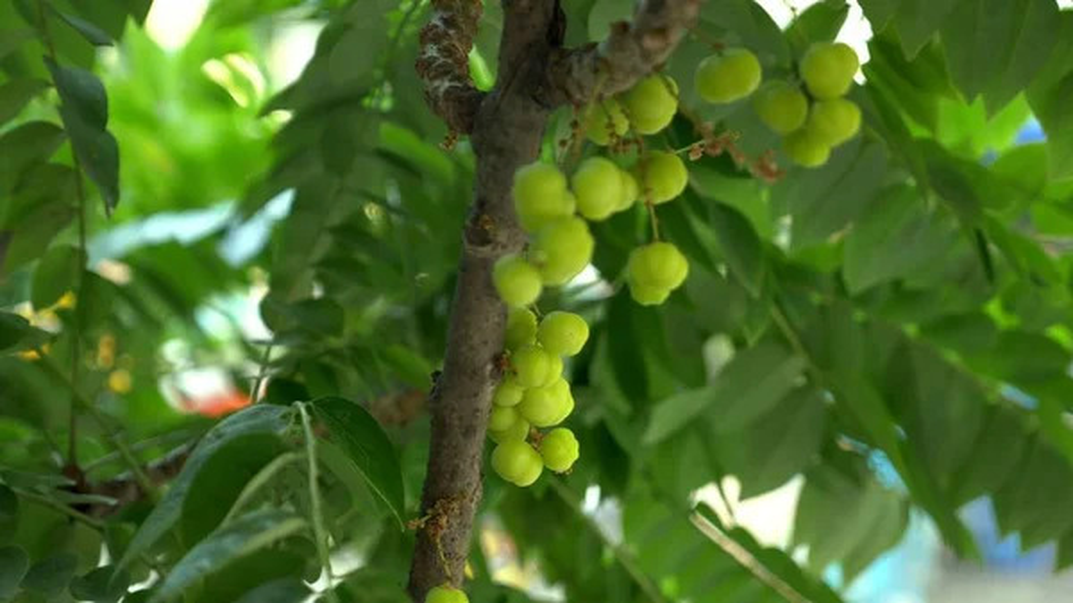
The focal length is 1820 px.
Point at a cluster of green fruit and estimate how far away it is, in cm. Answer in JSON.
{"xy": [535, 396], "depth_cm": 55.5}
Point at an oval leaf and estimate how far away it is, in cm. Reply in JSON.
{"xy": [363, 448], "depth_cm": 56.3}
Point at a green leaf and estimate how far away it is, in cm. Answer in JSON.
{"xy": [194, 467], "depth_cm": 51.5}
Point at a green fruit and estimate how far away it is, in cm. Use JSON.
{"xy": [562, 249], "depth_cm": 48.4}
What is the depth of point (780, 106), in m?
0.533
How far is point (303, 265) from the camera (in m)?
0.814
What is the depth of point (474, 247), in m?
0.533
